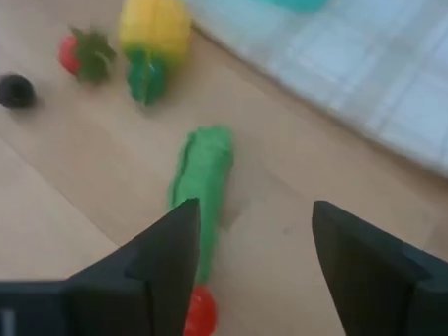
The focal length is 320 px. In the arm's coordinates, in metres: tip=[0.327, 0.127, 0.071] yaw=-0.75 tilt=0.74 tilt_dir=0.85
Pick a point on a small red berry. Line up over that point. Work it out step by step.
Small red berry: at (198, 311)
Spot straight below the gripper: (253, 240)
Gap right in the picture ≈ -0.029 m
Gap up in the picture ≈ -0.036 m
Picture right, in the arm's axes = (cos(yaw), sin(yaw)) = (cos(-0.75), sin(-0.75)) = (0.732, -0.682)
Picture up, in the arm's axes = (-sin(yaw), cos(yaw)) = (0.682, 0.732)
Move = gap right × picture right + gap up × picture up = -0.029 × (0.732, -0.682) + (-0.036) × (0.682, 0.732) = (-0.046, -0.007) m
Goal = tip + move = (0.327, 0.127) + (-0.046, -0.007) = (0.281, 0.120) m
Length of the move = √((-0.046)² + (-0.007)²) = 0.047 m
Already lined up (within 0.02 m)? 0.047 ≥ 0.02, so no
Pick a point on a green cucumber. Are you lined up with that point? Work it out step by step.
Green cucumber: at (203, 178)
Spot straight below the gripper: (253, 240)
Gap right in the picture ≈ -0.028 m
Gap up in the picture ≈ 0.030 m
Picture right, in the arm's axes = (cos(yaw), sin(yaw)) = (cos(-0.75), sin(-0.75)) = (0.732, -0.682)
Picture up, in the arm's axes = (-sin(yaw), cos(yaw)) = (0.682, 0.732)
Move = gap right × picture right + gap up × picture up = -0.028 × (0.732, -0.682) + 0.030 × (0.682, 0.732) = (0.000, 0.041) m
Goal = tip + move = (0.327, 0.127) + (0.000, 0.041) = (0.327, 0.168) m
Length of the move = √(0.000² + 0.041²) = 0.041 m
Lined up (within 0.02 m)? 0.041 ≥ 0.02, so no
